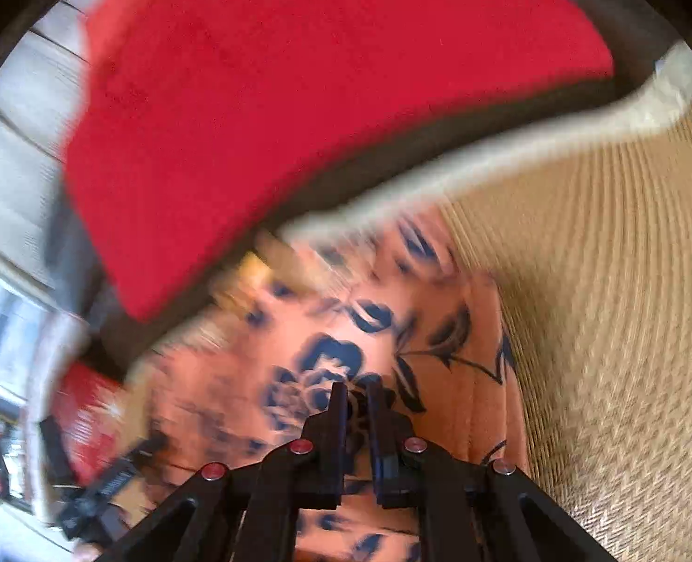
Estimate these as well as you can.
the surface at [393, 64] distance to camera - 7.8 inches
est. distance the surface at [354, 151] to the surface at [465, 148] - 4.2 inches
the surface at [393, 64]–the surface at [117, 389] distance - 30.7 inches
